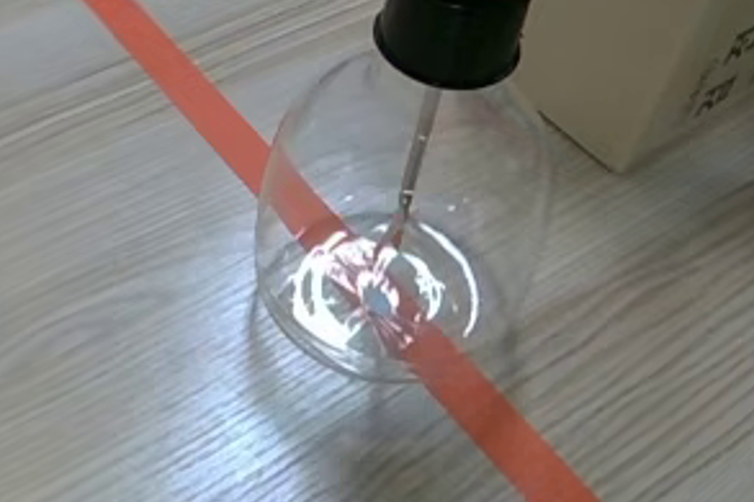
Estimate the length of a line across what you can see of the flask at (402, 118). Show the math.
Physical span ~ 7.8 cm
Endpoints: (294, 103), (549, 140)
Span in pixels = sqrt((549 - 294)**2 + (140 - 103)**2) = 258 px
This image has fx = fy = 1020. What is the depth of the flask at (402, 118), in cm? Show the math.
Depth = focal length * physical span / span in pixels = 1020 * 7.8 / 258 = 30.8 cm
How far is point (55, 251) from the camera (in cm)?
37.0
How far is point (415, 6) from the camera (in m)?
0.252
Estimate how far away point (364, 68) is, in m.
0.285
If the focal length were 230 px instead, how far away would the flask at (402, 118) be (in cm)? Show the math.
Depth = focal length * physical span / span in pixels = 230 * 7.8 / 258 = 7.0 cm
